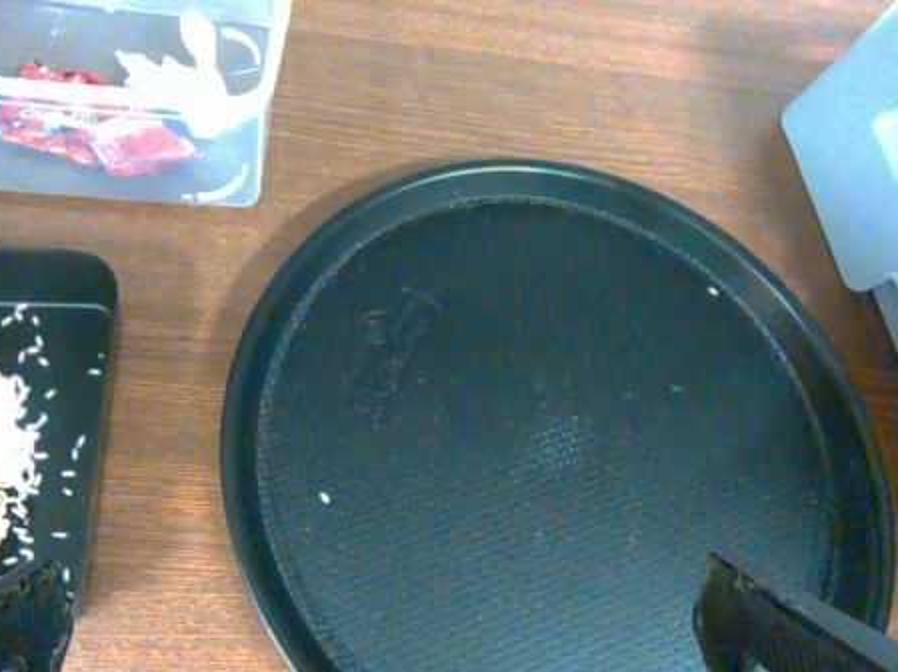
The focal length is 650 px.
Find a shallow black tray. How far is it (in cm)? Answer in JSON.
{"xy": [543, 407], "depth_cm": 36.8}
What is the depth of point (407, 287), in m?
0.385
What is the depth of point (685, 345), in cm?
39.6
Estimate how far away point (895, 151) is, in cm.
40.7
